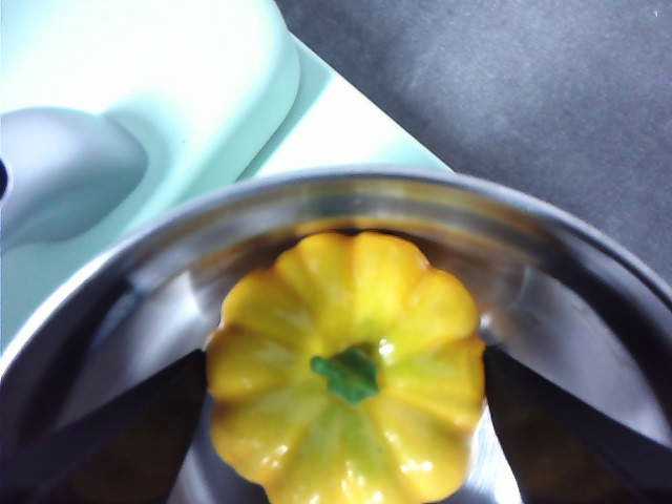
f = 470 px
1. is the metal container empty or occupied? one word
Occupied
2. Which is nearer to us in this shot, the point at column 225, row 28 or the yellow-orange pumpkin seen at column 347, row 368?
yellow-orange pumpkin seen at column 347, row 368
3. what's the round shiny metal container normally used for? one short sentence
It's normally used for holding or preparing food.
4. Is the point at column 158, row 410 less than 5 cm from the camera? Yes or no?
No
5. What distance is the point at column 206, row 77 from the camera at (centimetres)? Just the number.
13.6
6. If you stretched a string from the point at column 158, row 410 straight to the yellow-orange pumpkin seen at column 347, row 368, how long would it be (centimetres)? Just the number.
3.9
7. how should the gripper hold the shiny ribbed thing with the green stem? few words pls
Gently, around its sides
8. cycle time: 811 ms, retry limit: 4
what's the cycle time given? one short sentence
The cycle time is 811 ms.
